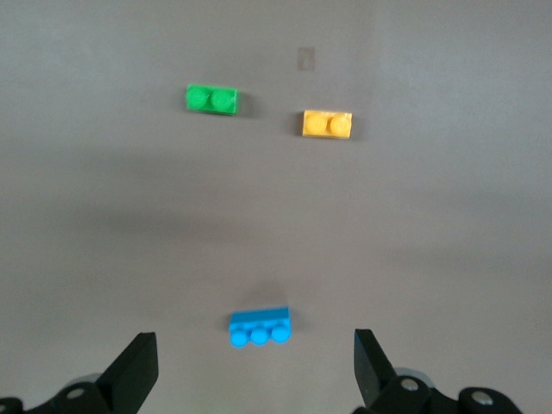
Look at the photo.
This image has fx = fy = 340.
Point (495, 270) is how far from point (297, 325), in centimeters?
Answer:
33.0 cm or so.
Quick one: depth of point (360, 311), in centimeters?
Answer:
I'd estimate 55.2 cm.
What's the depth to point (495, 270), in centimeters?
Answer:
Somewhere near 53.0 cm.
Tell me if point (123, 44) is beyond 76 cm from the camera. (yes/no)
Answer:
No
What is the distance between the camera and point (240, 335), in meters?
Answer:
Its depth is about 0.507 m.
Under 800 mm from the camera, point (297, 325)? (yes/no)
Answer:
Yes
